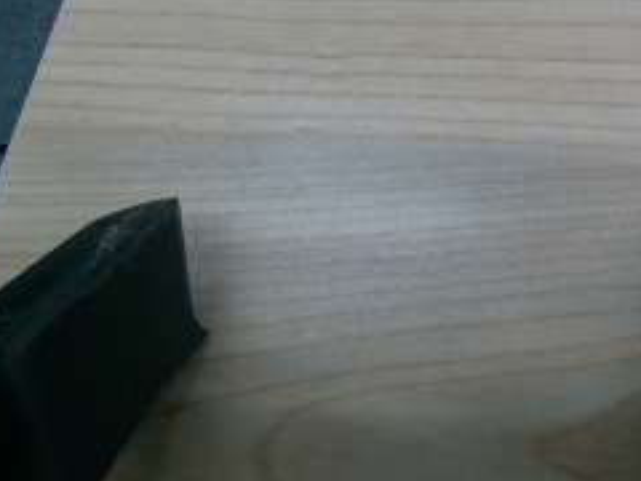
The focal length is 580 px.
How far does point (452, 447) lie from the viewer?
3.55 inches

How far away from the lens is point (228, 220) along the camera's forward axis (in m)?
0.110

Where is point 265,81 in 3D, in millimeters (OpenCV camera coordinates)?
(-11, -33, 120)

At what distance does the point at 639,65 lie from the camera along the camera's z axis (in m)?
0.111

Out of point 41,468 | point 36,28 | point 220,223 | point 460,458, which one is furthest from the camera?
point 36,28

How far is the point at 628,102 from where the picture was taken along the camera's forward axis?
10.8cm

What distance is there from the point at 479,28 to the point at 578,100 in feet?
0.088

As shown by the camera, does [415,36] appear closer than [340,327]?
No

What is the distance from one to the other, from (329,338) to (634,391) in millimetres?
51

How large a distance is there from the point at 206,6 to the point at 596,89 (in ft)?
0.282

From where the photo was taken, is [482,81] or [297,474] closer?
[297,474]

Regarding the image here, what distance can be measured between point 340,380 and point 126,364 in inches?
1.34

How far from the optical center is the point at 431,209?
0.106 metres

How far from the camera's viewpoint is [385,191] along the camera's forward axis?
108 millimetres

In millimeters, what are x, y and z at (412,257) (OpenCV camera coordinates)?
(17, 3, 103)

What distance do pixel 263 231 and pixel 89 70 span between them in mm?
55

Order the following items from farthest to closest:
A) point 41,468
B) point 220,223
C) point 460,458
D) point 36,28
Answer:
point 36,28
point 220,223
point 460,458
point 41,468

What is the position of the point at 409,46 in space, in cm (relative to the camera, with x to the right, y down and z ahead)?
(1.9, -4.1, 12.0)

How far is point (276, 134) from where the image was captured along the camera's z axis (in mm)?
116

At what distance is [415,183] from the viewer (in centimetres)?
10.8

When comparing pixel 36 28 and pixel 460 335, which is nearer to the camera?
pixel 460 335

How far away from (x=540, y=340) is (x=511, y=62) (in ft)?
0.191

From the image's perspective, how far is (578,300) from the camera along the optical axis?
96mm
